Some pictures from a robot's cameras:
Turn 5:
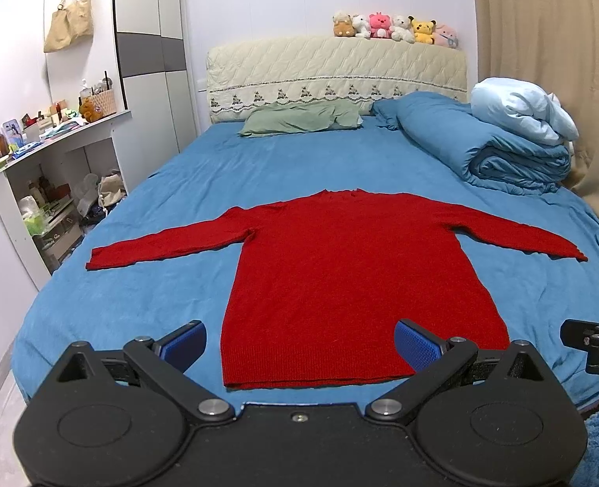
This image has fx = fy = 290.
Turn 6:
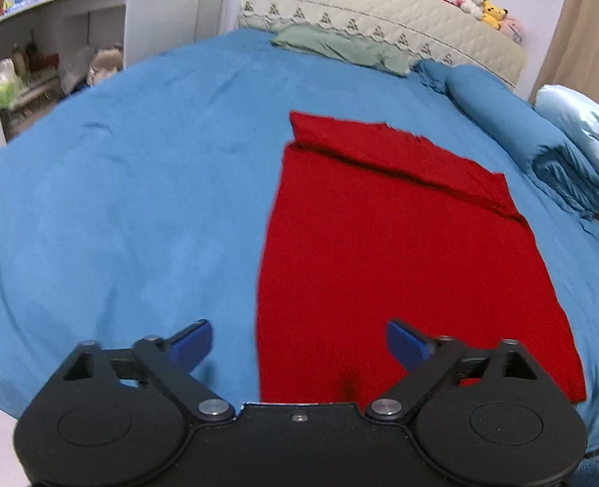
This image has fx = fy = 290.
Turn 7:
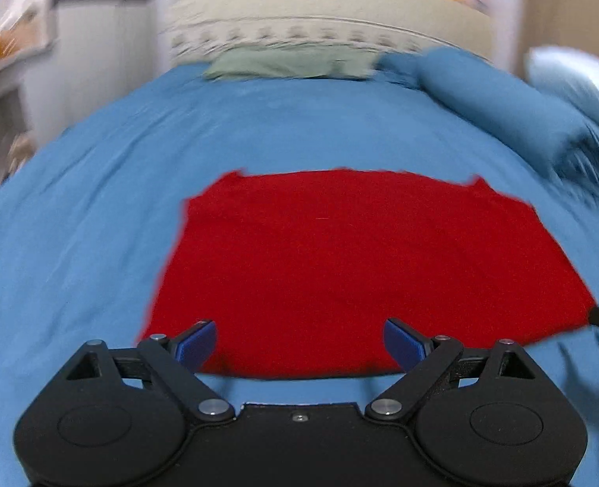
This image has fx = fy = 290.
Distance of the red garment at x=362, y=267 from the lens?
24.6 cm

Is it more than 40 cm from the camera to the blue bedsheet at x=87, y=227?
No

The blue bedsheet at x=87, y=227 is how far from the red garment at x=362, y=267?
31.0 cm

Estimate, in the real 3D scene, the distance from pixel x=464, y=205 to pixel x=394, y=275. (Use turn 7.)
18.5 cm

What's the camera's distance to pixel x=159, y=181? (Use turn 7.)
35.8 cm

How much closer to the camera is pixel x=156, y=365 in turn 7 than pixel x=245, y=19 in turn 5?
154.2 cm

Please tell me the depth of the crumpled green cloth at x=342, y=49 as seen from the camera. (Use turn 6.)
113.2 cm

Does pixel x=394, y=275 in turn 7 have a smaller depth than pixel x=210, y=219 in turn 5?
Yes

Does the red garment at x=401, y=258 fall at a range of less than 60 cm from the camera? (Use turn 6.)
Yes

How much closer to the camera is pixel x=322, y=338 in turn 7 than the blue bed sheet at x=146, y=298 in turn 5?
28.6 cm

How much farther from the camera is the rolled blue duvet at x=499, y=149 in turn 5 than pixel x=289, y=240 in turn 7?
46.5 cm

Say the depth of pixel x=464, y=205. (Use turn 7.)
33.7 cm

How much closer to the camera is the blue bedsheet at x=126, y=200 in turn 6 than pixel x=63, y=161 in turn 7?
15.2 cm

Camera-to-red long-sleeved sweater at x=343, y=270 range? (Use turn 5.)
50.8 cm

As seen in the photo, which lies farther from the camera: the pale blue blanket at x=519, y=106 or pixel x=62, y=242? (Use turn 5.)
Pixel x=62, y=242

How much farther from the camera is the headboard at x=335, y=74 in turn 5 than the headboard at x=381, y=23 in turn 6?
38.6 cm

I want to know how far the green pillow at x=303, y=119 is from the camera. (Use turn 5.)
147.9 cm

